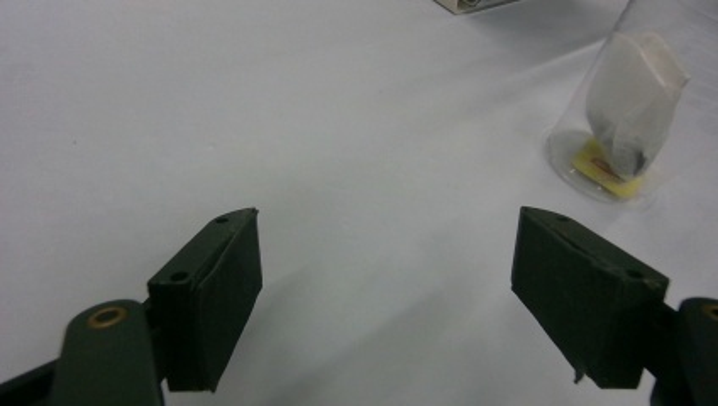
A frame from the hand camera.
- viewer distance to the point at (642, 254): 14.5 centimetres.
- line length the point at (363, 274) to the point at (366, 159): 5.3 centimetres.
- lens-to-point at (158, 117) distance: 15.3 centimetres.
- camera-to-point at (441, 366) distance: 10.8 centimetres.
